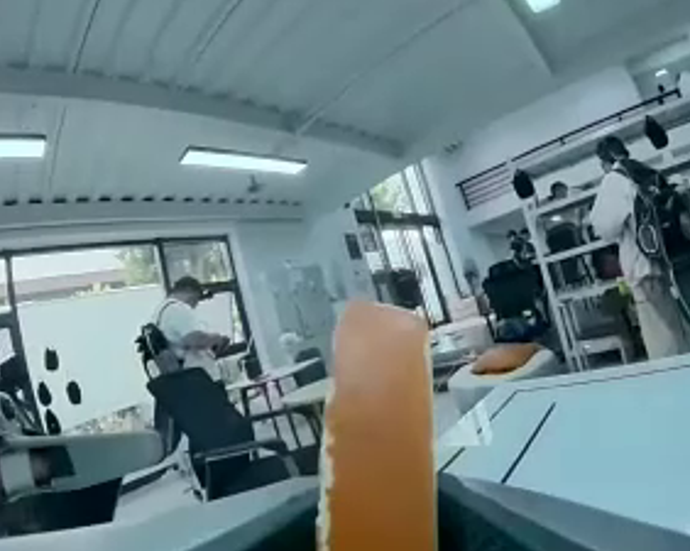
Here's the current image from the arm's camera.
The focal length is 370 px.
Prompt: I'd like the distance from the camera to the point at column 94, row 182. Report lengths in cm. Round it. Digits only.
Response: 328

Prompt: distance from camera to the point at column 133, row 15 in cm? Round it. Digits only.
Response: 175

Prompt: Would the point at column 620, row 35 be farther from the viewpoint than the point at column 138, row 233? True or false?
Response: False.

